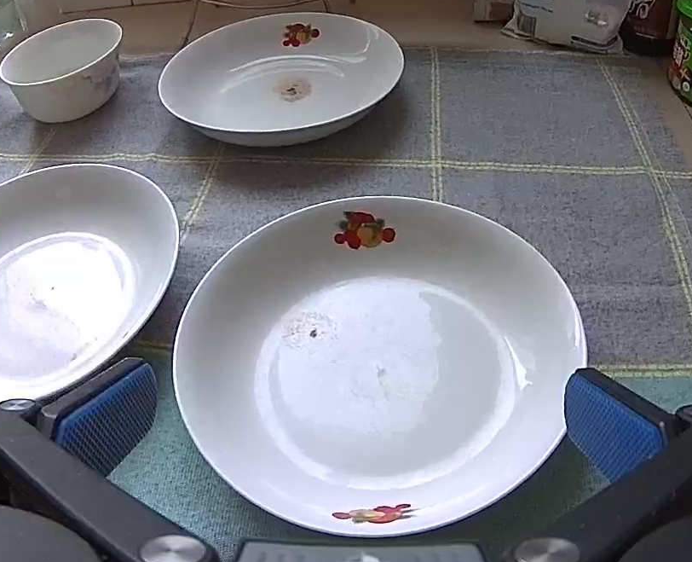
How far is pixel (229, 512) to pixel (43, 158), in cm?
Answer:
~31.9 centimetres
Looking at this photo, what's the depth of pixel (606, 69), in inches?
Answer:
~18.5 inches
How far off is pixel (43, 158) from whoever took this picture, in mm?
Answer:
~438 millimetres
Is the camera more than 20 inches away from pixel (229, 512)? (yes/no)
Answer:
no
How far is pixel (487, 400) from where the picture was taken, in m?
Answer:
~0.275 metres
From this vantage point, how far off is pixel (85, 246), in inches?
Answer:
~14.1 inches
